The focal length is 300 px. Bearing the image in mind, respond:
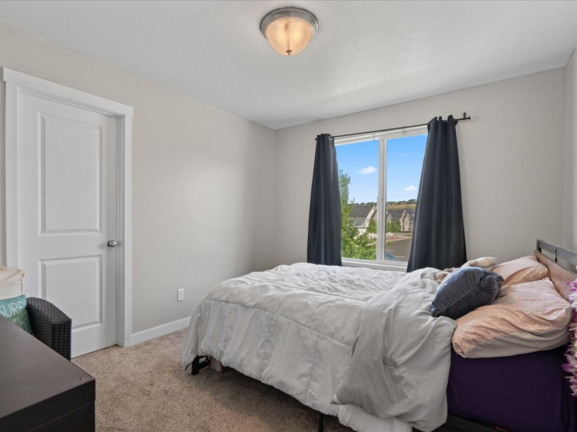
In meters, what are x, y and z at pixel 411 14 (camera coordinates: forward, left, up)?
(1.89, -0.77, 1.27)

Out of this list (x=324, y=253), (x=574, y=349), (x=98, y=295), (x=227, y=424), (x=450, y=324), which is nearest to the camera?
(x=574, y=349)

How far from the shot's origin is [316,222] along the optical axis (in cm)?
389

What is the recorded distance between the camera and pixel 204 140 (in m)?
3.41

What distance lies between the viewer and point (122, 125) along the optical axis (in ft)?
8.77

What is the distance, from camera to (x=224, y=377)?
2.20 metres

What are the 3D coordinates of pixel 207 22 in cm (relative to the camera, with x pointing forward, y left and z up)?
(197, 54, 129)

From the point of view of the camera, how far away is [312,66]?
8.34 feet

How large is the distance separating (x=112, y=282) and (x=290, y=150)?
9.05 ft

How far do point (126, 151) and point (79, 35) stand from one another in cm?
91

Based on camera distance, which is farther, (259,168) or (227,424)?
(259,168)

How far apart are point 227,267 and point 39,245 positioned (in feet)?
6.32

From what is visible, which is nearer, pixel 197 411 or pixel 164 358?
pixel 197 411

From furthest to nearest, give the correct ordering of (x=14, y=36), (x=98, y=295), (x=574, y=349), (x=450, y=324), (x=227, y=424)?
(x=98, y=295)
(x=14, y=36)
(x=227, y=424)
(x=450, y=324)
(x=574, y=349)

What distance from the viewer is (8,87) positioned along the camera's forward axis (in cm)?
200

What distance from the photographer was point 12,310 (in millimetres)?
1748

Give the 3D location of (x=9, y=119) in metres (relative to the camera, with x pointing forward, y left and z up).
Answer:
(2.00, 1.92, 0.66)

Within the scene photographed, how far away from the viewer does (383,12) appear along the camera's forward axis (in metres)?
1.88

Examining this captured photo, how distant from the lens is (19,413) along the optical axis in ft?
1.70

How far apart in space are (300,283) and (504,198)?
2074 mm

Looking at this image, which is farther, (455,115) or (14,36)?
(455,115)

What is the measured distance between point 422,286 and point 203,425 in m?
1.60

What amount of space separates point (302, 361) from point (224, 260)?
220 cm
